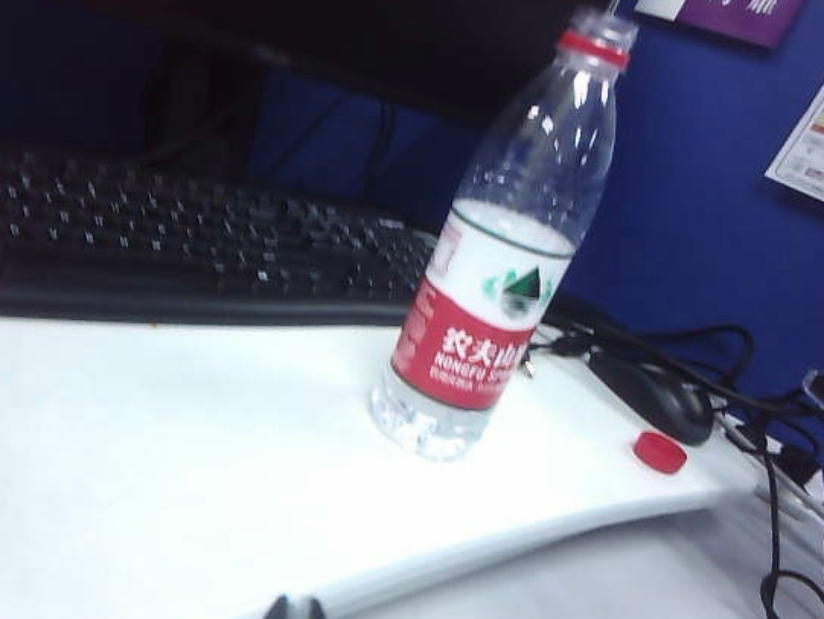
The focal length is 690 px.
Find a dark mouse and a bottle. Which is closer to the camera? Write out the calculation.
Dark mouse: pixel (672, 406), depth ≈ 50.2 cm
Bottle: pixel (529, 192), depth ≈ 30.3 cm
Depths: 30.3 < 50.2
Closer: bottle
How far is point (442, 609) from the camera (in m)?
0.340
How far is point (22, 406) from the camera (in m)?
0.286
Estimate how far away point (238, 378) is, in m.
0.364
